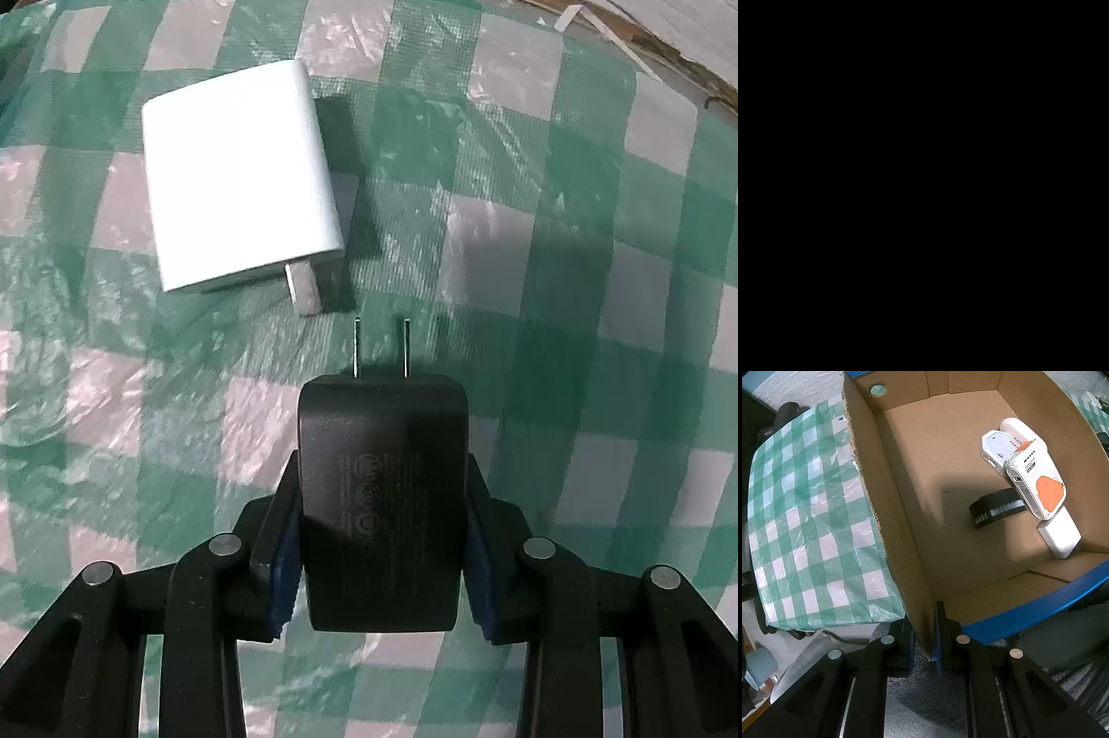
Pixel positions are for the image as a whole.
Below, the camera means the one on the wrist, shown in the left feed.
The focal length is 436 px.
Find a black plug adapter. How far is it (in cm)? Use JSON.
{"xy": [380, 500], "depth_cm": 8.6}
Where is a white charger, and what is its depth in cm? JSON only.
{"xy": [237, 173], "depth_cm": 10.1}
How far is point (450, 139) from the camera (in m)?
0.12
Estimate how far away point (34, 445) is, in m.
0.12
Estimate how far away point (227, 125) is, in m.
0.10
